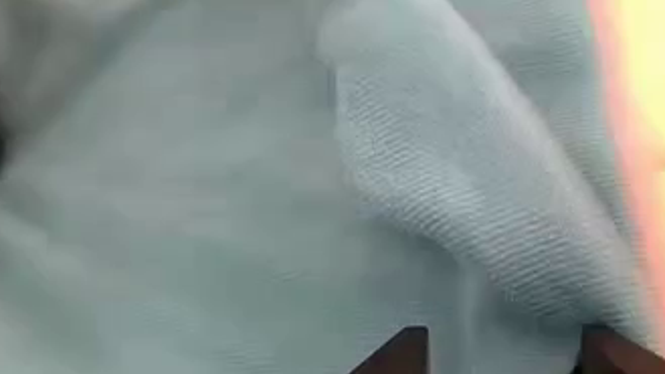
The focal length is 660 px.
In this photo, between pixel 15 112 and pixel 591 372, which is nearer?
pixel 591 372

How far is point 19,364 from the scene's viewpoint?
18.9 cm

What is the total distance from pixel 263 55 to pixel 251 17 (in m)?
0.013

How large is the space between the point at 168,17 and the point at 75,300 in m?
0.082

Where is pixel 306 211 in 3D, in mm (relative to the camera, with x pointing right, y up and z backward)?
(-6, -6, -164)

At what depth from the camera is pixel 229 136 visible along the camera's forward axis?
0.180 m

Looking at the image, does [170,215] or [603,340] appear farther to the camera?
[170,215]

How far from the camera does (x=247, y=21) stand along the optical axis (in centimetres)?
19.1

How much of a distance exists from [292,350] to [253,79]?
0.239 feet

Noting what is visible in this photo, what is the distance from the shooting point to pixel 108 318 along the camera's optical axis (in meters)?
0.181

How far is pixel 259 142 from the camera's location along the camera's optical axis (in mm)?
176

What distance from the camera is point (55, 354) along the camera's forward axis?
185 millimetres

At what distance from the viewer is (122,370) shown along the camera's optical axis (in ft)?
0.572

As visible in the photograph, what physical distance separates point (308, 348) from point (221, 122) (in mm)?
65

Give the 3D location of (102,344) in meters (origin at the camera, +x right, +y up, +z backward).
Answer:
(-0.058, -0.041, -0.180)

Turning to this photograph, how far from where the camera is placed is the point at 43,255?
0.197 metres

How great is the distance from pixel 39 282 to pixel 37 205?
2.3 centimetres

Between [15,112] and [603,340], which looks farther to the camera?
[15,112]

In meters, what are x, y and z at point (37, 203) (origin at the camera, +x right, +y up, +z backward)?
(-0.082, -0.005, -0.203)

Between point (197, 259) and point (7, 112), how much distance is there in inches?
3.10

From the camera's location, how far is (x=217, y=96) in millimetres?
187
